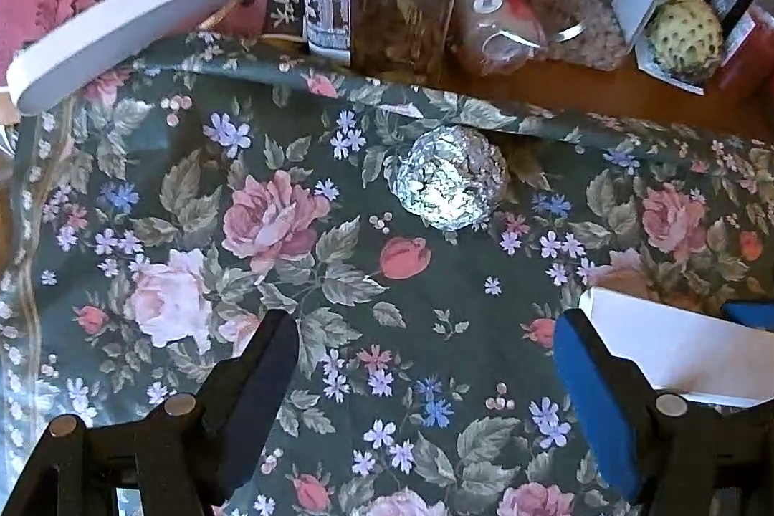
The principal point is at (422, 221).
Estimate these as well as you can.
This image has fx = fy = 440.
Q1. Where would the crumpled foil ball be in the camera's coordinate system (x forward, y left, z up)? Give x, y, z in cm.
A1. [22.3, -1.3, 1.0]

